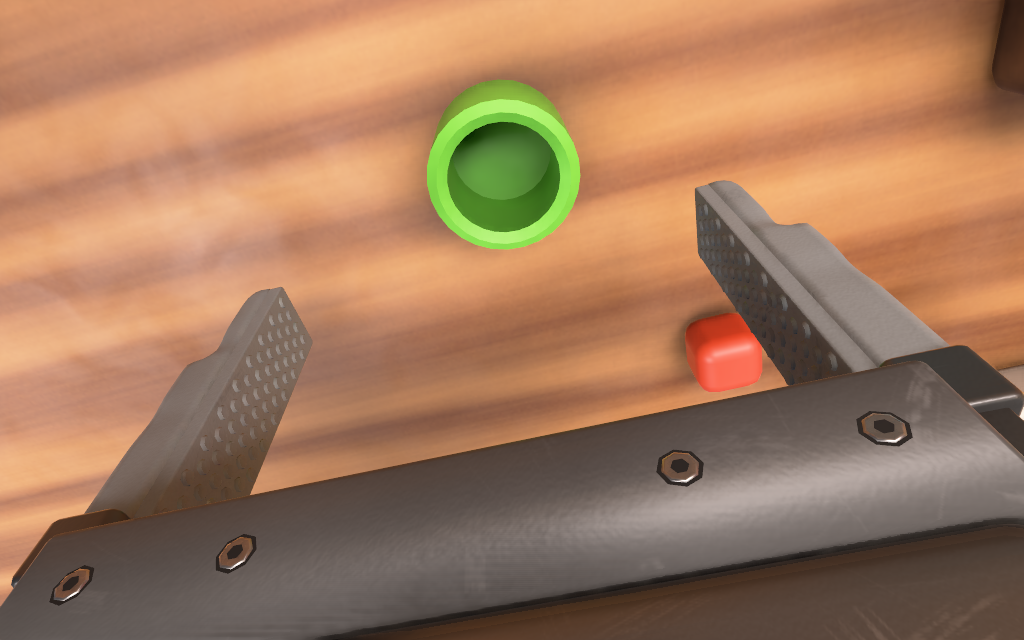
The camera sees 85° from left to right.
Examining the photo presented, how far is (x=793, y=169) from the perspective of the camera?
7.90 inches

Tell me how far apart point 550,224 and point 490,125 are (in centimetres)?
4.2

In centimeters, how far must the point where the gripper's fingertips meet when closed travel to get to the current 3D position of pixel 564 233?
6.7

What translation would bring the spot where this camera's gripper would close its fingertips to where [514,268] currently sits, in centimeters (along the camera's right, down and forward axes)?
(0.7, -0.6, 6.6)

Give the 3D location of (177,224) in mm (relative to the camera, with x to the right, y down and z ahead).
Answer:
(-121, -35, 202)

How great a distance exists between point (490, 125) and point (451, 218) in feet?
0.126

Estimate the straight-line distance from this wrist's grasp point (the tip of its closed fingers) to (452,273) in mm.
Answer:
68

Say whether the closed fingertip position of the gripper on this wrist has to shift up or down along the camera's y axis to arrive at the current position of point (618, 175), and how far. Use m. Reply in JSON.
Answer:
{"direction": "up", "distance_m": 0.038}

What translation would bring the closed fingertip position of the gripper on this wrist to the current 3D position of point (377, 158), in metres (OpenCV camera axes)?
(-0.040, -0.042, 0.040)

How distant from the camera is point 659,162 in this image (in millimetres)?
197

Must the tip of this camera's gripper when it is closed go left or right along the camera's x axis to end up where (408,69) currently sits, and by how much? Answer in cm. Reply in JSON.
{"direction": "left", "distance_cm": 2.7}

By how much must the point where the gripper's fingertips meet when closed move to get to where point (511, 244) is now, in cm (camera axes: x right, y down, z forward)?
(0.6, -1.0, 2.5)

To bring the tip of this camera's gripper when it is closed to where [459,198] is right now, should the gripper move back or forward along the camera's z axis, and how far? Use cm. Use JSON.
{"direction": "forward", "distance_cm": 2.8}

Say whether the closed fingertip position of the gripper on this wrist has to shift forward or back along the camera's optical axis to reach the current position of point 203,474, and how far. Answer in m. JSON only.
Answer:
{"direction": "back", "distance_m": 0.047}

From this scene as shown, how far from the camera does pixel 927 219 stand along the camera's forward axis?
0.701 feet

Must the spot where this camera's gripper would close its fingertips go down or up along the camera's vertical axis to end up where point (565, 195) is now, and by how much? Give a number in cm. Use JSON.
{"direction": "up", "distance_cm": 2.4}

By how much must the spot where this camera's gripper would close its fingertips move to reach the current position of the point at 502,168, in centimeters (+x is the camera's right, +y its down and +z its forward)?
(0.3, -3.9, 4.2)

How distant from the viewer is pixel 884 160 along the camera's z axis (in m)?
0.200

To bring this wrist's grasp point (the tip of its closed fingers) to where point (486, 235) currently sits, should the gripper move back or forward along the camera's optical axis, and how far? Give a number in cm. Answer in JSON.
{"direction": "forward", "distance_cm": 2.4}

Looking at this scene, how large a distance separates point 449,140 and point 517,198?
4.5 centimetres
